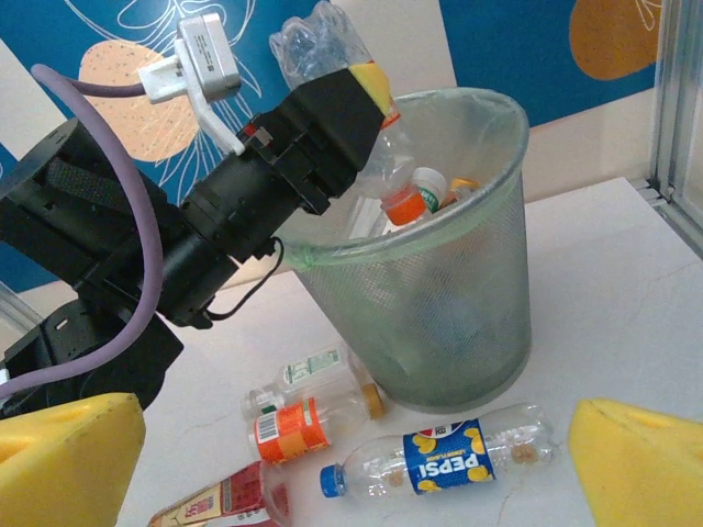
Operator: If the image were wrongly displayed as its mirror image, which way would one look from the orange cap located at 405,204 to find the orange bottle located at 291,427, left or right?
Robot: right
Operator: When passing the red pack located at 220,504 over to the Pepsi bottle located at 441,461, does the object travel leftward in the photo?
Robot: no
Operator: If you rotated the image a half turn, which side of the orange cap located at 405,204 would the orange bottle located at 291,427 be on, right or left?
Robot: right
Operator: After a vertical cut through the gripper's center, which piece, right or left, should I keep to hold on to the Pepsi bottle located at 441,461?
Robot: right
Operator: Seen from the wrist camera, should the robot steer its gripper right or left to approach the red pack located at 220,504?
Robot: left
